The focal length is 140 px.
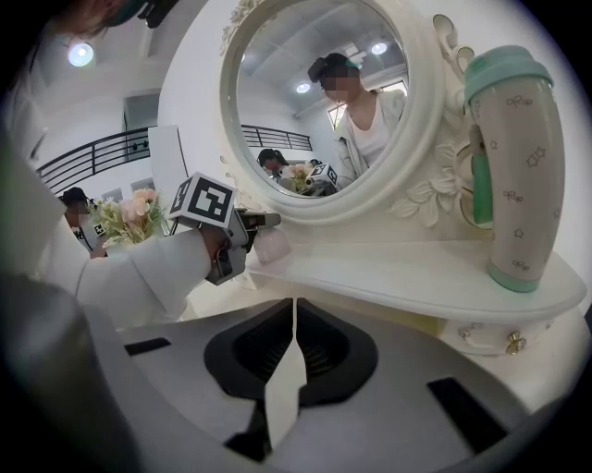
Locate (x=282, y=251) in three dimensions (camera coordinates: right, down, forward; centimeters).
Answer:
(-3.1, 3.8, 29.9)

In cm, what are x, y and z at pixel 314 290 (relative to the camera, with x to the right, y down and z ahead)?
(4.0, 12.5, 29.6)

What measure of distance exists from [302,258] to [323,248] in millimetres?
48

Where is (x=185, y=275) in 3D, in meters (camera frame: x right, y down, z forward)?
(-0.147, 0.055, 0.152)

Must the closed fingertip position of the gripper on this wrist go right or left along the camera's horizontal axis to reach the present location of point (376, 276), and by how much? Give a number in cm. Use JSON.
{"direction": "right", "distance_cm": 10.6}

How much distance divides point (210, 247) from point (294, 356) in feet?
0.667

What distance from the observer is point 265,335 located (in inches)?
2.74

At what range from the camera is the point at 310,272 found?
21.5cm

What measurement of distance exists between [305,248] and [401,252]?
0.605ft

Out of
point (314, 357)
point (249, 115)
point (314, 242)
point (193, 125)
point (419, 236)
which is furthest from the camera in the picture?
point (249, 115)

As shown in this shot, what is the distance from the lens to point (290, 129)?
375.5 centimetres

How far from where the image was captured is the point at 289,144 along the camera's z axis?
151.47 inches

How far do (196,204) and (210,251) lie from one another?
7.4 centimetres

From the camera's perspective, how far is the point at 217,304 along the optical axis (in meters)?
0.335

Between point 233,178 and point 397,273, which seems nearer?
point 397,273

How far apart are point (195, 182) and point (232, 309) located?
0.294 metres

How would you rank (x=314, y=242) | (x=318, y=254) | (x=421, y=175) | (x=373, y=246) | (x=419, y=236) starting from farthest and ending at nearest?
(x=314, y=242)
(x=318, y=254)
(x=373, y=246)
(x=419, y=236)
(x=421, y=175)

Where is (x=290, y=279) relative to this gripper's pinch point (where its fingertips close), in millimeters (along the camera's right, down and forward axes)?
(-3, 19, 110)

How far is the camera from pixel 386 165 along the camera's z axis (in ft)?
0.520

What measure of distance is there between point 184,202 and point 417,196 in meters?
0.305

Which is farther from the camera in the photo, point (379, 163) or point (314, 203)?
point (314, 203)

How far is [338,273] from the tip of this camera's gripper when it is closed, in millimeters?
107

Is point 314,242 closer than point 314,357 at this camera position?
No

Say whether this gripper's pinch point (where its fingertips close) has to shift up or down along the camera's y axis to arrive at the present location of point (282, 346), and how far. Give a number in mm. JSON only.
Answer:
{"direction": "down", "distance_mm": 26}

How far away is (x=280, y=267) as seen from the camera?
0.843 ft

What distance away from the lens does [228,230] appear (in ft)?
0.613

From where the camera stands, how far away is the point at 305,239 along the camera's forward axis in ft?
1.058
